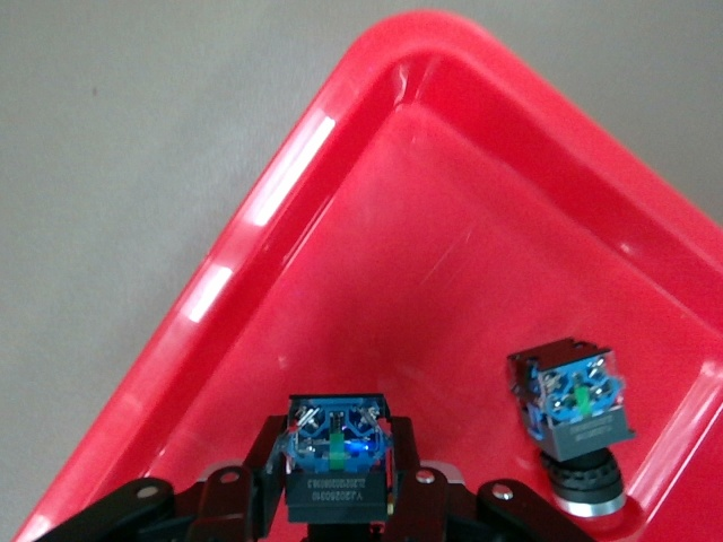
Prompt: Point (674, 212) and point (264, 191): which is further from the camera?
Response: point (674, 212)

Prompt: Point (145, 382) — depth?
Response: 14.9 cm

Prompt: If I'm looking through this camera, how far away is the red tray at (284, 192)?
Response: 15.1 cm

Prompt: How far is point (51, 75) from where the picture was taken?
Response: 16.3 cm

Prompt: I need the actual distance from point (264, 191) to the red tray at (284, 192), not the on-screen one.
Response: 0.6 cm

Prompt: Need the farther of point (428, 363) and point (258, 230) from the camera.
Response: point (428, 363)

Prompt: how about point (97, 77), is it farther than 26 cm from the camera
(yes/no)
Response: no

